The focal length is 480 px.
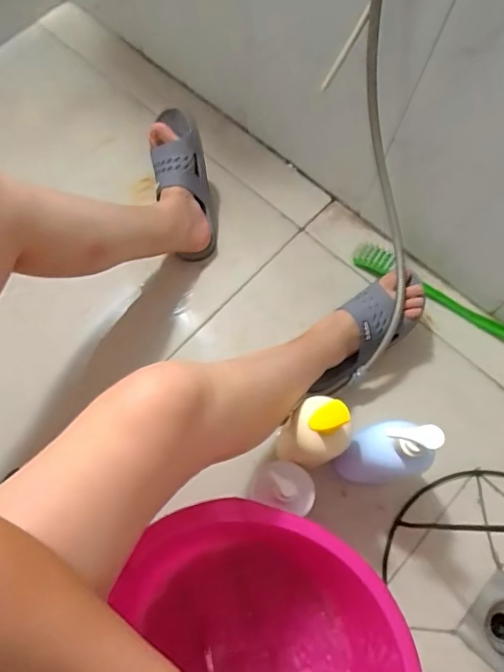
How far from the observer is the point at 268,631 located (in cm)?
67.6

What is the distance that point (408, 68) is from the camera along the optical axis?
67.7 centimetres

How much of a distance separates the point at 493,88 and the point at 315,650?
778 mm

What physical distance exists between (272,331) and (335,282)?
0.511 ft

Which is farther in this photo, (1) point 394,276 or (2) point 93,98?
(2) point 93,98

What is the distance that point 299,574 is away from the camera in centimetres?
71.4

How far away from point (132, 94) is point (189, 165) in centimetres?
34.2

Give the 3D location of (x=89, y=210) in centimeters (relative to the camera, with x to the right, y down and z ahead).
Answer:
(-21.8, -16.6, 64.3)

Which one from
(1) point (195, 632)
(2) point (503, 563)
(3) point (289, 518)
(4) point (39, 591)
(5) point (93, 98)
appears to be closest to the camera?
(4) point (39, 591)

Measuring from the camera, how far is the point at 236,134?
100.7 cm

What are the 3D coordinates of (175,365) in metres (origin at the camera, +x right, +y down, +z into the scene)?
(-0.071, 0.028, 0.440)

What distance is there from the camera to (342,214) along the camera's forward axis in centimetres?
97.2

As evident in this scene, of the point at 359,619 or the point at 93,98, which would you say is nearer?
the point at 359,619

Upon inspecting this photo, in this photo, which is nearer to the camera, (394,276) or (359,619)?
(359,619)

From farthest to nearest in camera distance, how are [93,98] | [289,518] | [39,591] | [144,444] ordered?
1. [93,98]
2. [289,518]
3. [144,444]
4. [39,591]

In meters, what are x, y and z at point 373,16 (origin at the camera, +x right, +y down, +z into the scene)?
(0.153, -0.406, 0.649)

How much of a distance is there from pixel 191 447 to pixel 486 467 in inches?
23.55

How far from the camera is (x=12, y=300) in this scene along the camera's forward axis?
84.7cm

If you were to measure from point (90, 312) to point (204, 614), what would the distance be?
54.8cm

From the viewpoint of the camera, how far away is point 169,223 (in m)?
0.79

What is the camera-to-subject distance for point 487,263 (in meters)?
0.85

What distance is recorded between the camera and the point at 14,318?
2.808 feet

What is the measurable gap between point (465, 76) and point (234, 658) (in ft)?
2.73
